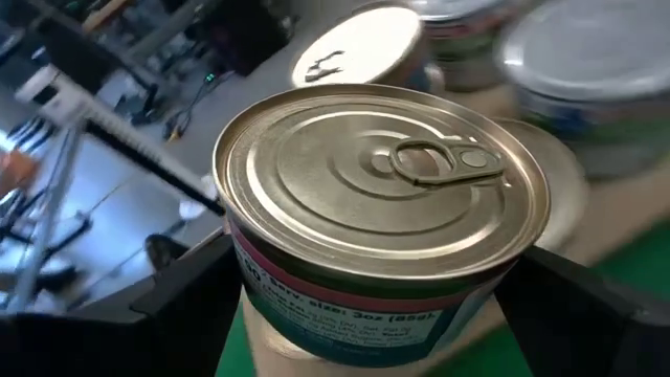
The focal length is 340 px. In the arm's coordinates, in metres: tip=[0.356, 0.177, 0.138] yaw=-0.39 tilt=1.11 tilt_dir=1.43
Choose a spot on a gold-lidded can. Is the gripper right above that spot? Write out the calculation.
Gold-lidded can: pixel (382, 199)
Spot straight below the gripper: (368, 250)
Offset right in the image ≈ 0.016 m
Offset up in the image ≈ -0.005 m (as if seen from straight overhead; perspective puts the point's pixel above the landing spot)
Image right, in the arm's axes = (cos(yaw), sin(yaw)) = (cos(-0.39), sin(-0.39)) = (0.925, -0.380)
Image up, in the arm's axes = (-sin(yaw), cos(yaw)) = (0.380, 0.925)
Move = offset right * image right + offset up * image up = 0.016 * (0.925, -0.380) + (-0.005) * (0.380, 0.925) = (0.013, -0.011) m
New position = tip + move = (0.356, 0.177) + (0.013, -0.011) = (0.369, 0.166) m
Distance to move = sqrt(0.013^2 + (-0.011)^2) = 0.017 m
Lined up (within 0.02 m)? 0.017 < 0.02, so yes
